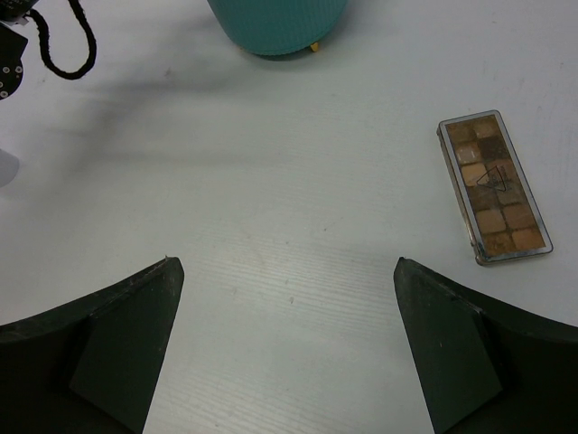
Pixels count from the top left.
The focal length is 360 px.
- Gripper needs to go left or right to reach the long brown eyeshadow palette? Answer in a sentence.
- The side of the gripper that the long brown eyeshadow palette is on is the right.
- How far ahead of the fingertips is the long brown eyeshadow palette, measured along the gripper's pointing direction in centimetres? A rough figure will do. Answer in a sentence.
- In the pointing direction, the distance still to close between the jaws and the long brown eyeshadow palette is 10 centimetres.
